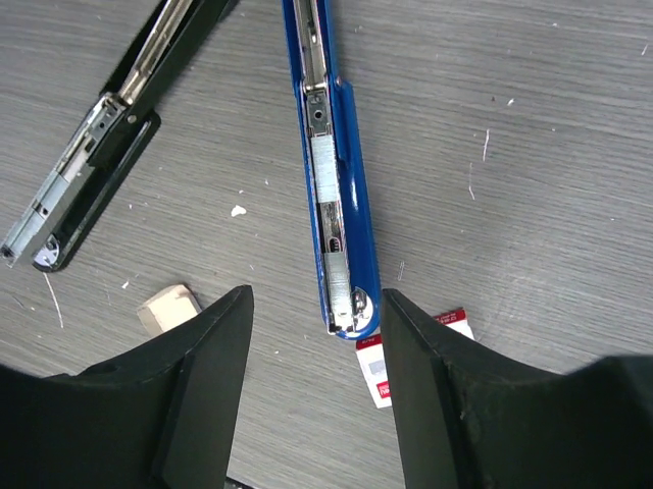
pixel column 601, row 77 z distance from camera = 8 inches.
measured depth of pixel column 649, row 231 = 8 inches.
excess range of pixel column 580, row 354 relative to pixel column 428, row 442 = 5 inches.
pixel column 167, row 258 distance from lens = 11 inches.
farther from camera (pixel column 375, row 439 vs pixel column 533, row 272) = Pixel column 375, row 439.
